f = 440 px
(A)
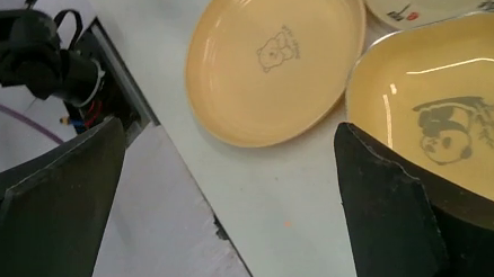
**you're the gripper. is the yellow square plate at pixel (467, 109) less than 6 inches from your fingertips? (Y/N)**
N

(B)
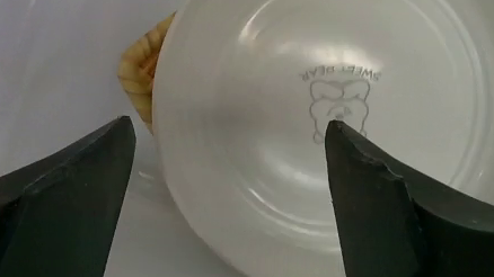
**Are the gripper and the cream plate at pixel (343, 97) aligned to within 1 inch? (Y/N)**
N

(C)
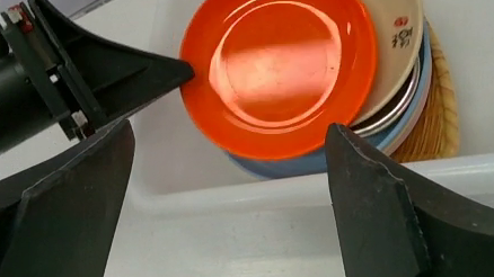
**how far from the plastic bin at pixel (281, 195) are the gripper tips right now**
The gap is 5.6 inches.

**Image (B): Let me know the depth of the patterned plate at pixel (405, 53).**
Looks like 8.8 inches.

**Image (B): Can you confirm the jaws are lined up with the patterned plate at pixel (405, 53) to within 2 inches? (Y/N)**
N

